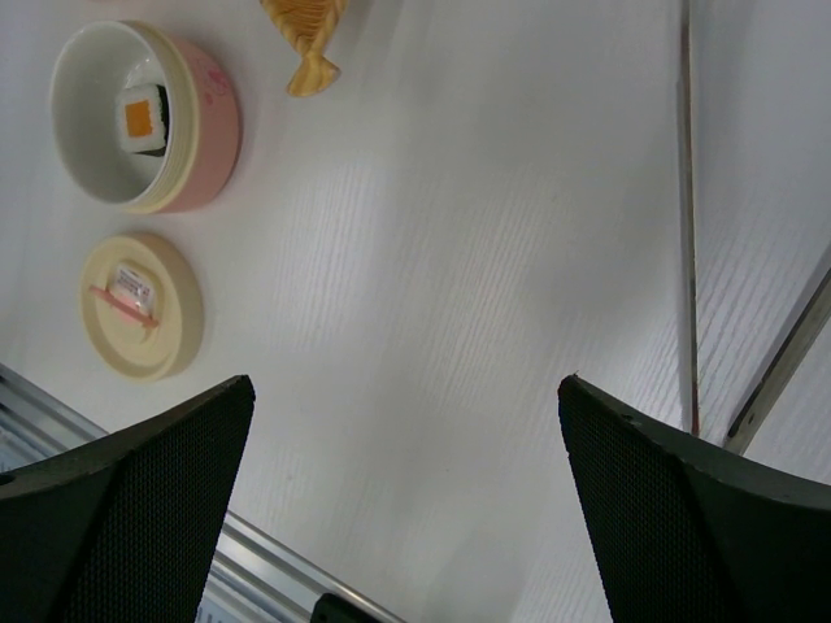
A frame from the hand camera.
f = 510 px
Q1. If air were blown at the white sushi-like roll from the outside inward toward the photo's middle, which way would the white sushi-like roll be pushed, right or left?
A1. right

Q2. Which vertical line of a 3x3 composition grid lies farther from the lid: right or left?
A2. right

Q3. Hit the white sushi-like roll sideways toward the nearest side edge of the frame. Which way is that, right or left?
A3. left

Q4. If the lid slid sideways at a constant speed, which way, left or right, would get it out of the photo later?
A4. right

